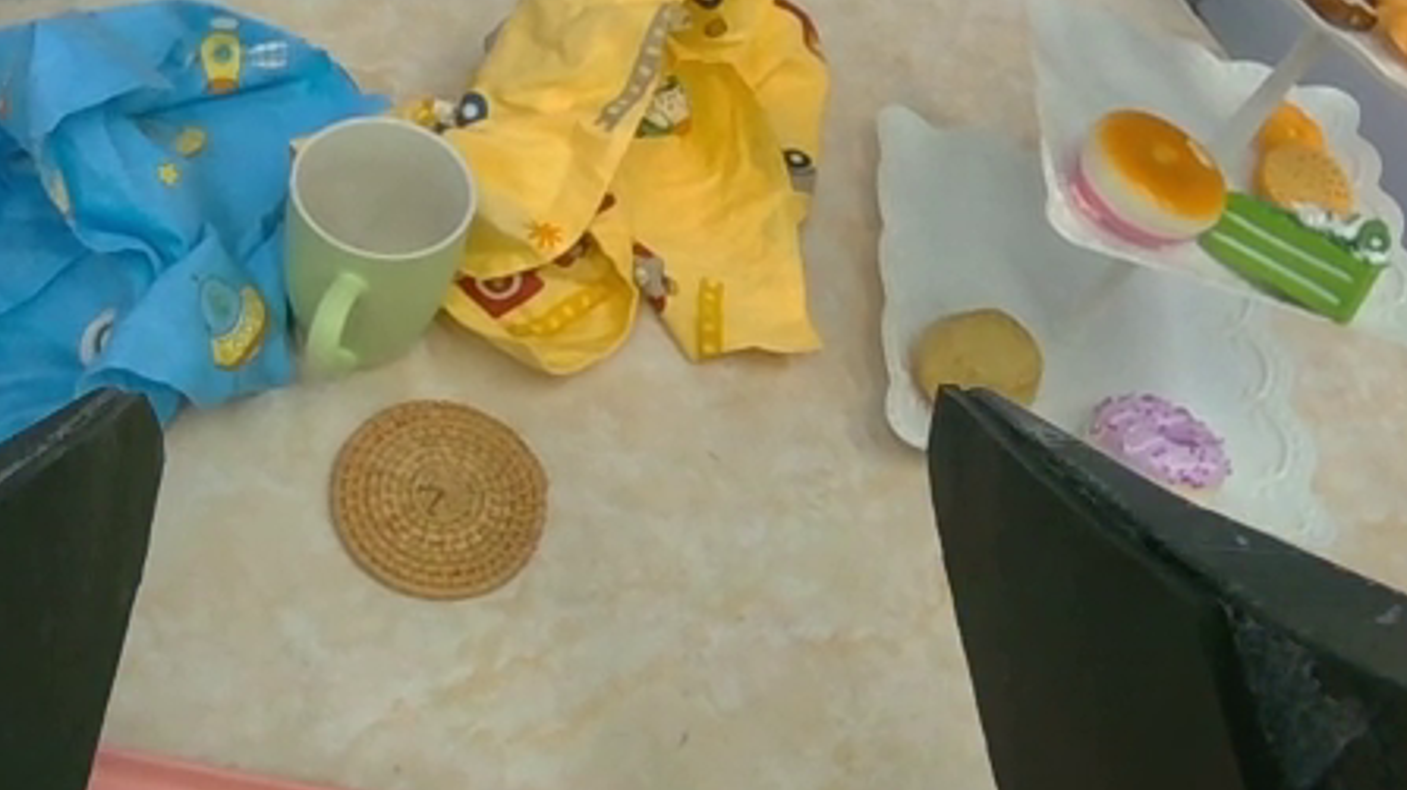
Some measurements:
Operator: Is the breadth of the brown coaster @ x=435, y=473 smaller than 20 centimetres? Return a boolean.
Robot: true
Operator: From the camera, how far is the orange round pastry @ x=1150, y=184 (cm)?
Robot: 60.8 centimetres
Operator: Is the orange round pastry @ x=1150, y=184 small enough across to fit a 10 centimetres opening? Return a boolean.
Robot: true
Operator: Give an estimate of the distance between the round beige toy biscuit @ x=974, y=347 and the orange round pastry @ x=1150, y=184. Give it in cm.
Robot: 12.9 centimetres
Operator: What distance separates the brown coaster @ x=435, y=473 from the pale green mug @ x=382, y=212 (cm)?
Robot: 12.2 centimetres
